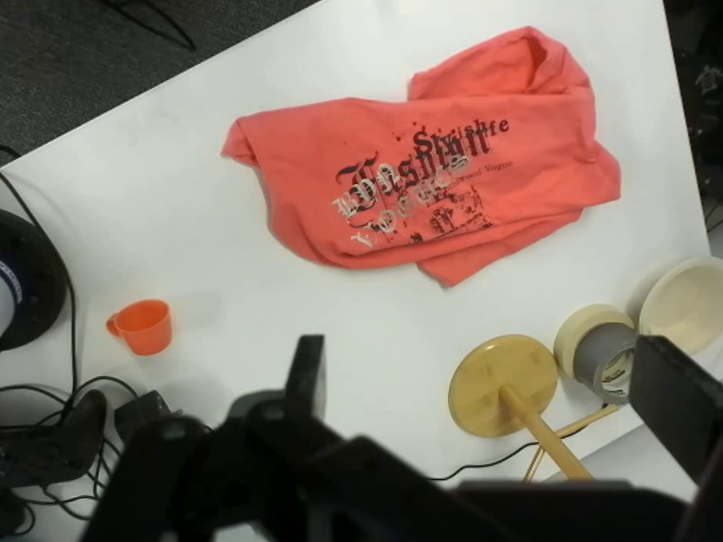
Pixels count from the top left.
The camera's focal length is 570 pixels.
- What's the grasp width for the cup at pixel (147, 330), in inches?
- 2.2in
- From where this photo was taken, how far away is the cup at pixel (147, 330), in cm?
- 60.3cm
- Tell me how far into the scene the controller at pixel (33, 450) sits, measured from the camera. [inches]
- 25.2in
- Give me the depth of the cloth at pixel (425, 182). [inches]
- 25.8in
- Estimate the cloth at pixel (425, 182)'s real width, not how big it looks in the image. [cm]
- 23.5cm
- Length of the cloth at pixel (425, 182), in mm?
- 399mm
